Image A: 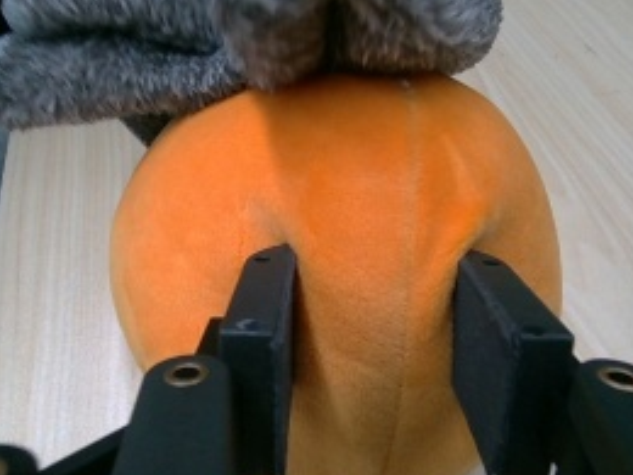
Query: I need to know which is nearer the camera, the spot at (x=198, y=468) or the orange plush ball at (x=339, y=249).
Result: spot at (x=198, y=468)
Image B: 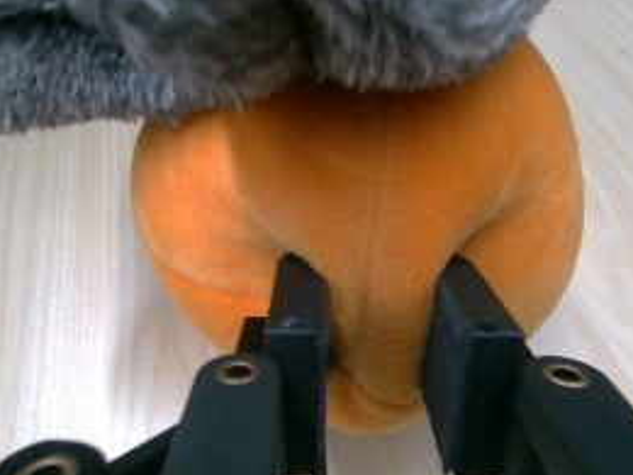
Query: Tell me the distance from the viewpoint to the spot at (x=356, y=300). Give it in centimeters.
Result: 8.7
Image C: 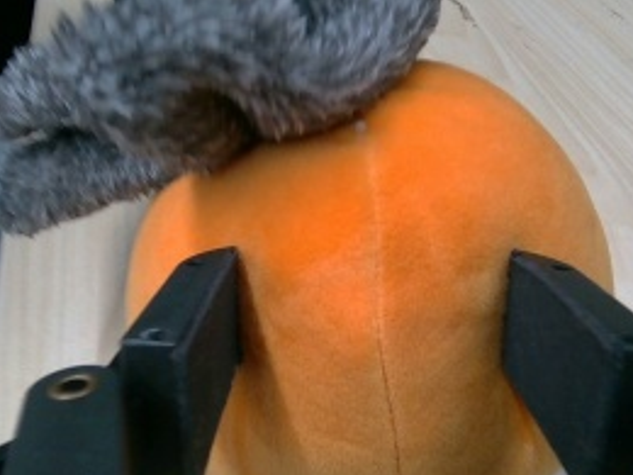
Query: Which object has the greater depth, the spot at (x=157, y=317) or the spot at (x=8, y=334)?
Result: spot at (x=8, y=334)
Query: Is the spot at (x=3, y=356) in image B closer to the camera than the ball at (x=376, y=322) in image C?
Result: no
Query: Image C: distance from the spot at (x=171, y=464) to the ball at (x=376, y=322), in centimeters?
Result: 3.6
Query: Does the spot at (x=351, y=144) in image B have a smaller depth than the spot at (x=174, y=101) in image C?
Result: yes
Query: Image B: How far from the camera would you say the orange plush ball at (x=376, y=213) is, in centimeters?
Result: 8.2
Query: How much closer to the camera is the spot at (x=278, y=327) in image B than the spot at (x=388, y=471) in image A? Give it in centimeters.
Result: 2.2
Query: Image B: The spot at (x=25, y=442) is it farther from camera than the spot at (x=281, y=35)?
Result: yes
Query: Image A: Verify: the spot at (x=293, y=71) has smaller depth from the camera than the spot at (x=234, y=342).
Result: no
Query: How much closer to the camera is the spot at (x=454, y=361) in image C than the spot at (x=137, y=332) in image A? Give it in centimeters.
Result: 3.3
